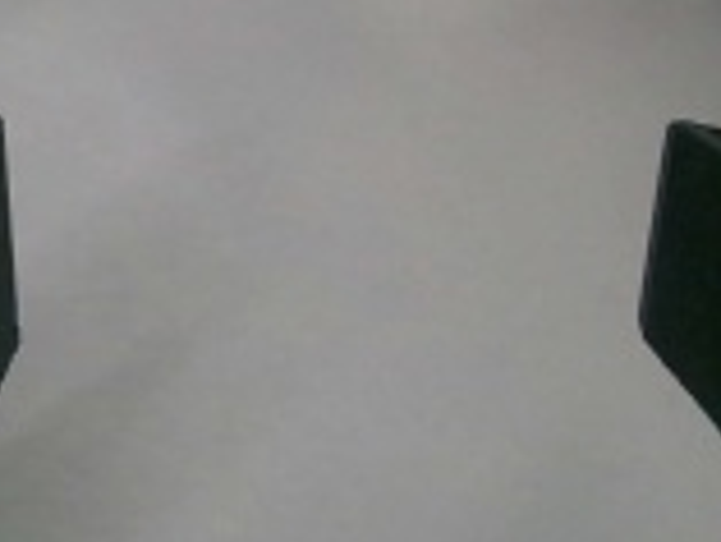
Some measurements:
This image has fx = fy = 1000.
What distance is there between point (346, 163) and point (553, 273)?
1) 21.3 cm 2) 4.9 cm 3) 13.0 cm 4) 8.0 cm
2
What distance is there between point (360, 314) and point (443, 484)?
1) 1.6 cm 2) 3.2 cm
2
What distance is there between point (415, 264) and point (525, 516)?
1) 4.9 cm 2) 2.9 cm
1
Does point (346, 163) lie beyond 10 cm of the camera?
1) Yes 2) No
1
Distance of point (553, 273) from the lens?
1) 21.2 cm 2) 32.2 cm
1
Tell me how far into the scene point (415, 264) sits, measured from the camera.
1) 9.0 cm 2) 19.5 cm
2
From the camera's point of view, is point (443, 484) more than 36 cm away?
1) Yes 2) No
2
point (360, 314) further than 33 cm from cam
1) Yes 2) No
2
